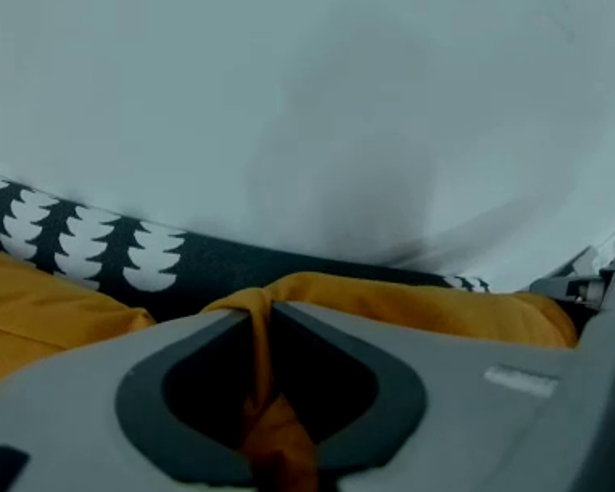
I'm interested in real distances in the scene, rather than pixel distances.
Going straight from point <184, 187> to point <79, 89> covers 105 mm.
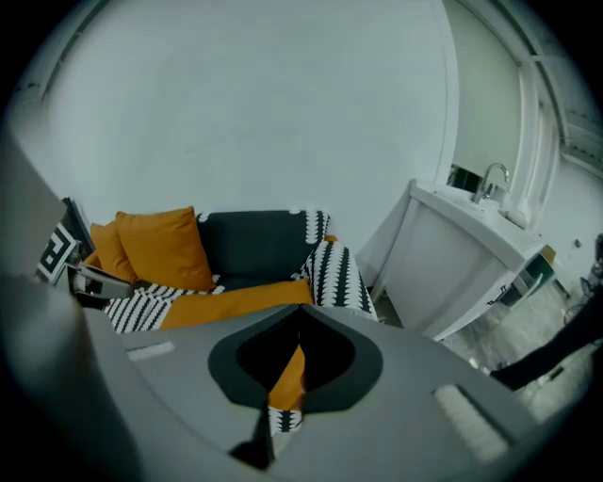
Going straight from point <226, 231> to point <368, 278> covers 835 mm.
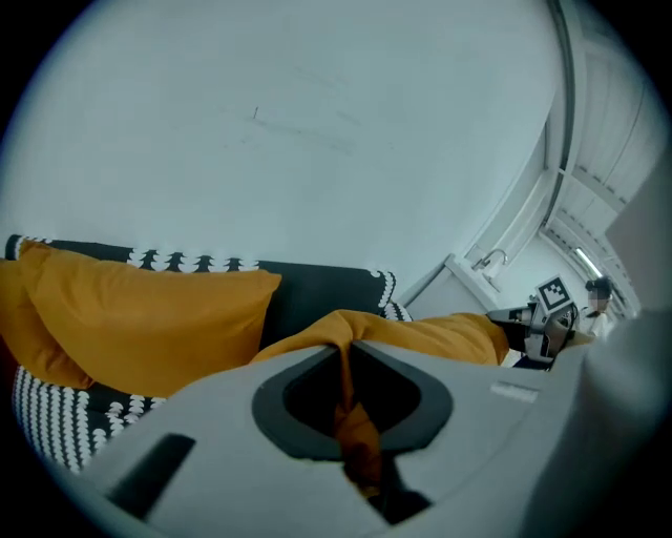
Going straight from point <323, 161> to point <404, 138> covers 199 mm.
